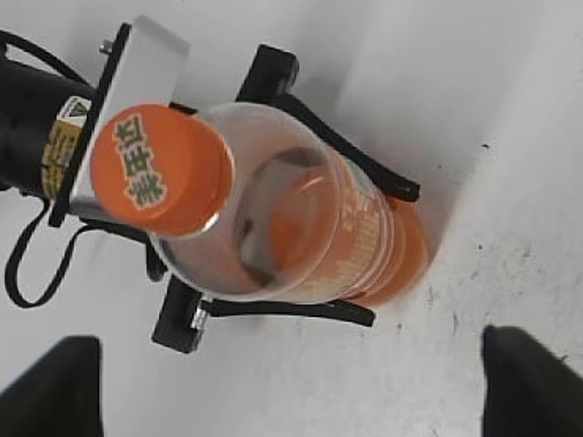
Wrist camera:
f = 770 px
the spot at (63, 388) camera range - 10.0 cm
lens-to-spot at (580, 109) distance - 37.7 cm
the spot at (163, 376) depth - 43.8 cm
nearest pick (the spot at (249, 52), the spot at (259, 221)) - the spot at (259, 221)
